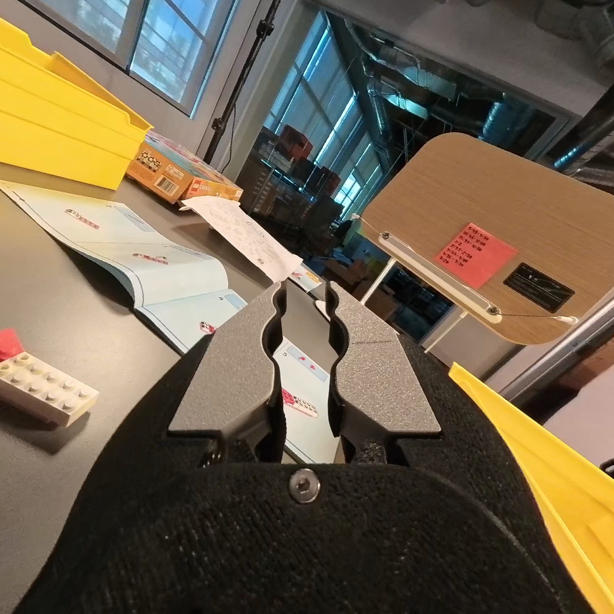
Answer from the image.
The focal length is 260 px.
What is the depth value of the point at (183, 339), in m? Use a full sentence. The estimated depth of the point at (183, 339) from the camera is 0.21 m.
With the point at (448, 45) as zero, what's the depth of the point at (447, 114), in m? Use a full sentence. Relative to the camera, the point at (447, 114) is deeper than the point at (448, 45) by 1.39 m.
How far off is the point at (504, 405) from whoever took this picture, in m? Use a full sentence. Measured from the camera, the point at (504, 405) is 0.24 m away.
Depth to the point at (574, 164), please. Measure in m. Use a full sentence. The distance between the lens and the point at (574, 164) is 2.49 m.
Depth estimate for the point at (258, 107), please. Measure in m. Tell me briefly. The camera depth at the point at (258, 107) is 3.14 m.
